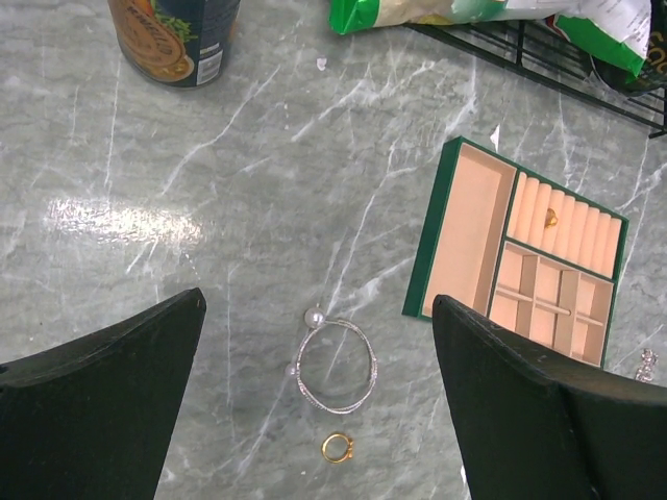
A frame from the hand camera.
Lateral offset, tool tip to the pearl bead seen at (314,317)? Left by 0.8 cm.
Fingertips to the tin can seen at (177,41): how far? 16.9 cm.
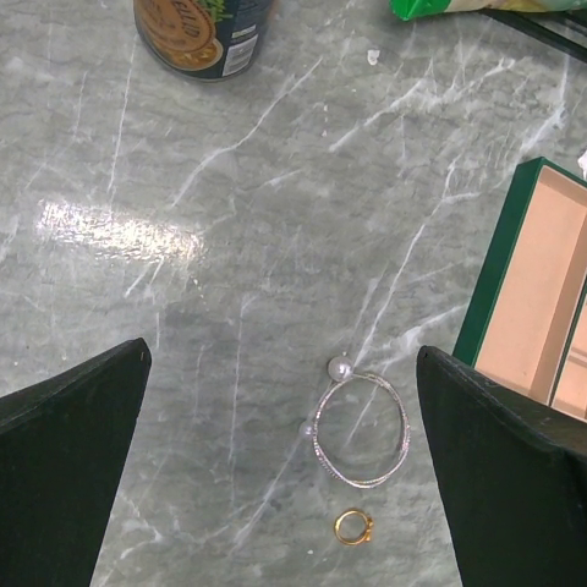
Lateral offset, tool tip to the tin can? Left by 4.0 cm.
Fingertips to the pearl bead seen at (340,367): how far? 14.7 cm.
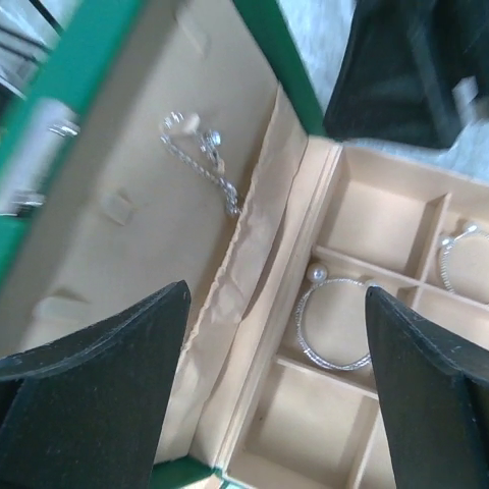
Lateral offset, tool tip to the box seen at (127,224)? Left by 5.7 cm.
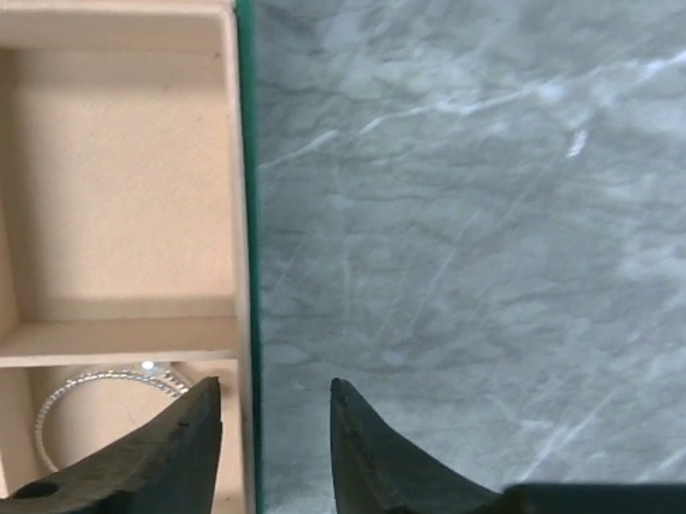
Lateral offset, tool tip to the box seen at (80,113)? Left by 5.6 cm.
